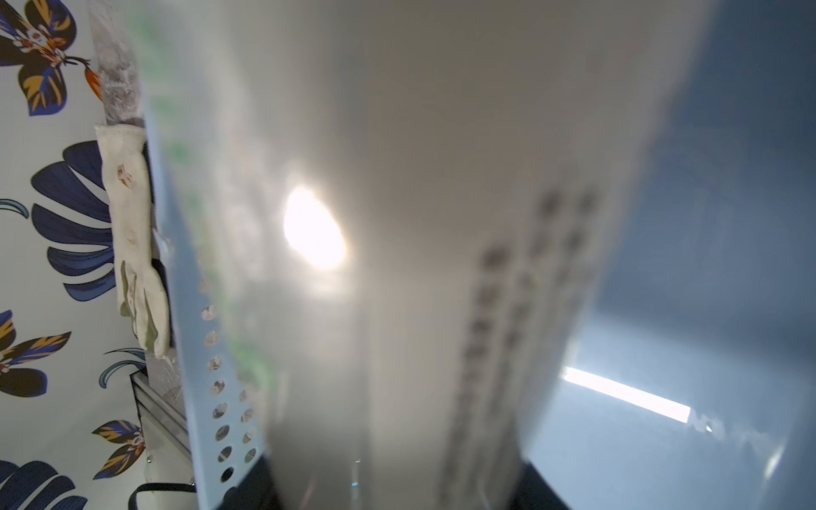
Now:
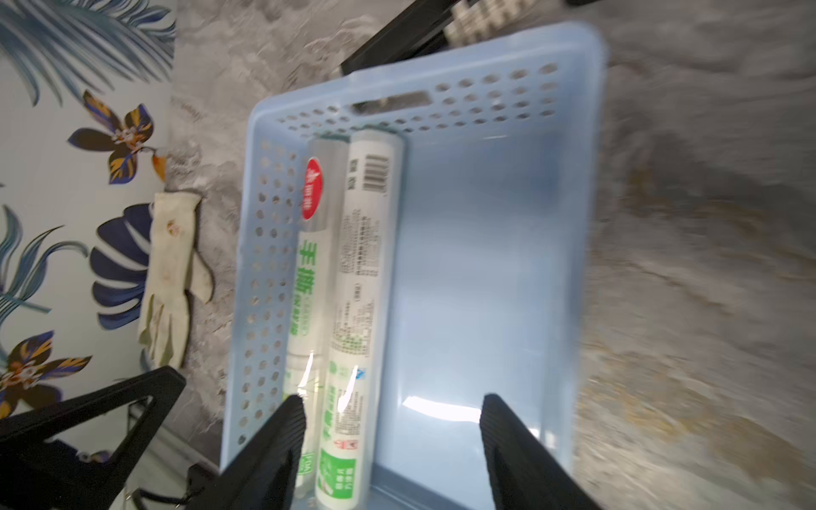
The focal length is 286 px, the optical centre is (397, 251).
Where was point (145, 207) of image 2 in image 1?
[93, 145]
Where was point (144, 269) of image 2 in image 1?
[108, 227]
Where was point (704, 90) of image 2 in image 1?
out of view
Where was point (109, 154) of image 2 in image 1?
[17, 70]
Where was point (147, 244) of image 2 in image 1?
[104, 195]
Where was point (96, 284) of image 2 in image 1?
[51, 250]
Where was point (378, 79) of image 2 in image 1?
out of view
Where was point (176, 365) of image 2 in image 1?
[163, 347]
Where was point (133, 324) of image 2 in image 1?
[111, 294]
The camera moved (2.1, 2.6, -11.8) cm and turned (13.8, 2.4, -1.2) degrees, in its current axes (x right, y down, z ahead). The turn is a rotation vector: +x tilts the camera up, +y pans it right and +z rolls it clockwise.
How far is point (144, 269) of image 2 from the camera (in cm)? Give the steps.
Match in image 1: (108, 227)
Lens distortion: small
Corrected for the turn = (108, 227) rotated by (-13.8, -2.4, 1.2) degrees = (81, 290)
Disparity in x = 81 - 144 = -63 px
Pixels from centre = 81 - 397 = -316 px
Depth = (focal length * move right - pixels from centre * move ahead) / disparity = (286 * 2.1 - (-316) * (-11.8)) / (-63) = (600.6 - 3728.8) / (-63) = -3128.2 / (-63) = 49.7 cm
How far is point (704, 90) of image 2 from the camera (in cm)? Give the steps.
Match in image 1: out of view, so can't triangulate
Estimated depth: about 17.7 cm
